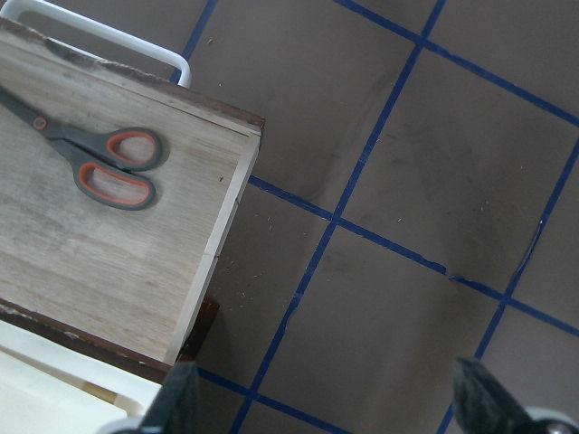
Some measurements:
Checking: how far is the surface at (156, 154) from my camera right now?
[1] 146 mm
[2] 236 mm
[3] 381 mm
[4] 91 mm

[3]

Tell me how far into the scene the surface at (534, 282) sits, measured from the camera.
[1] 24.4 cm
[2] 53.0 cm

[2]

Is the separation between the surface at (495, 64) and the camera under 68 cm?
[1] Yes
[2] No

[1]

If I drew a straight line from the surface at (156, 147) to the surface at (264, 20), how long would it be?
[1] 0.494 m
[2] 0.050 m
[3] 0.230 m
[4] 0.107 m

[3]

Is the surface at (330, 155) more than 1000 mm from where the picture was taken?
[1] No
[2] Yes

[1]

